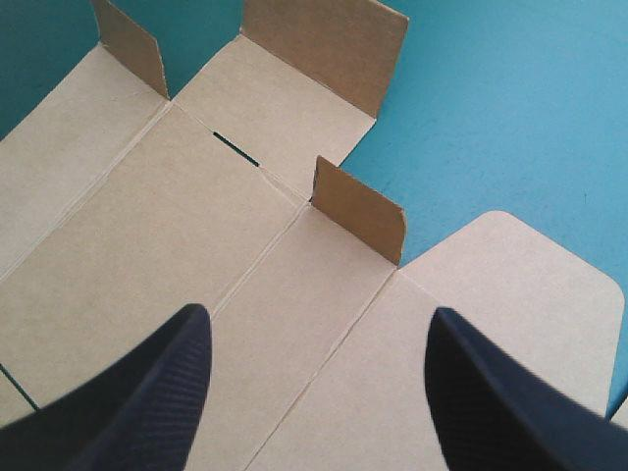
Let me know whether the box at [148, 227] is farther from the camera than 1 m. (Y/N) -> N.
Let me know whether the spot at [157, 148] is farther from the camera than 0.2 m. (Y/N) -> Y.
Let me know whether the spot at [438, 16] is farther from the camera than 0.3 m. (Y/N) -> Y.
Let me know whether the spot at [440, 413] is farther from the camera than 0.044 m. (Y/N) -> Y.
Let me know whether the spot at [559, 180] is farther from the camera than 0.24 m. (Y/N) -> Y.
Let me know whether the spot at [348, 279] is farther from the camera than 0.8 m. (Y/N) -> N.
